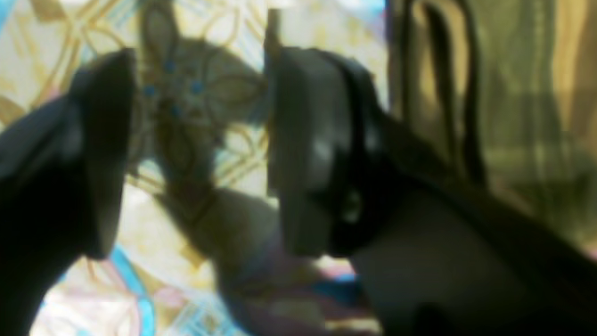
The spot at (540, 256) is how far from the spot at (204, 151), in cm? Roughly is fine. 8 centimetres
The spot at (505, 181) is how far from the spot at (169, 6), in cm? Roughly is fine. 9 centimetres
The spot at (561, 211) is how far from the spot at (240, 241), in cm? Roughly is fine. 8 centimetres
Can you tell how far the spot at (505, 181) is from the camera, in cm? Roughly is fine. 13 centimetres
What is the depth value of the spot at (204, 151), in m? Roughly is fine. 0.13 metres
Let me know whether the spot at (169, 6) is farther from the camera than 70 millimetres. yes
